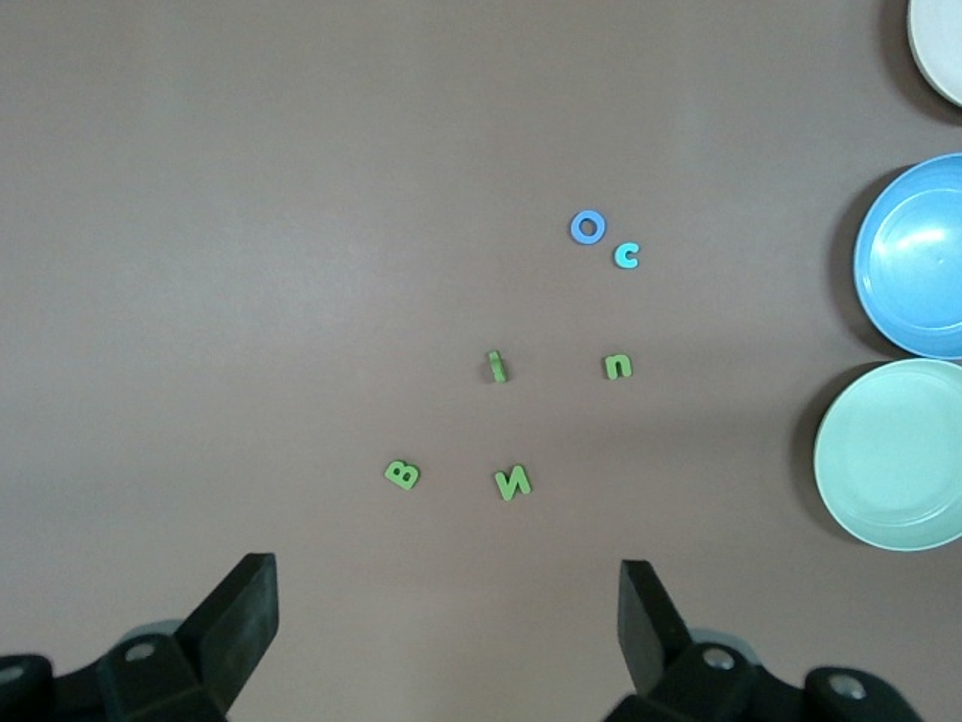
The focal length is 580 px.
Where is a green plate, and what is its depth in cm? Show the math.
Position in the image: (890, 432)
Edge pixels: (888, 364), (888, 548)
Size in the image = 548 - 364 = 184 px
True size ≈ 19.2 cm
Distance from the camera = focal length * true size / size in the image = 580 * 19.2 / 184 = 60.5 cm
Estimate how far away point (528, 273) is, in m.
0.59
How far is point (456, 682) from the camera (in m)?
0.64
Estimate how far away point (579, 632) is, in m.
0.64
